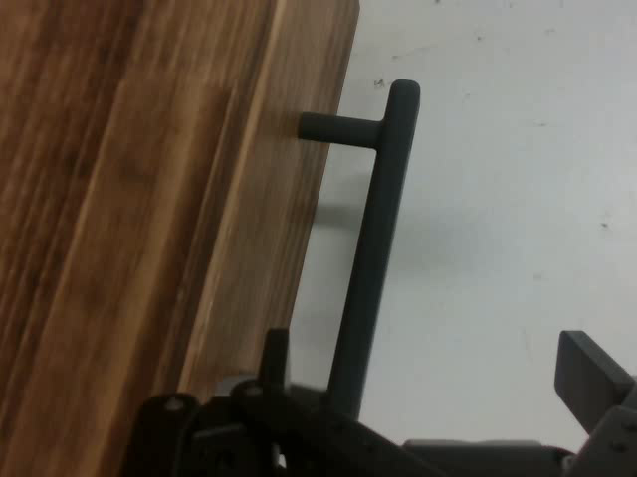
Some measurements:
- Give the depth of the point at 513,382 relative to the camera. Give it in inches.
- ~12.6 in
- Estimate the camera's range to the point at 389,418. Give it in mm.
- ~327 mm
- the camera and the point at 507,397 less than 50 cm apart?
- yep
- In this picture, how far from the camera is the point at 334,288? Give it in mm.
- ~362 mm
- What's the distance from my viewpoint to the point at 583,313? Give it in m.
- ~0.325 m
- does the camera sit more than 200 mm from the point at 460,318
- yep
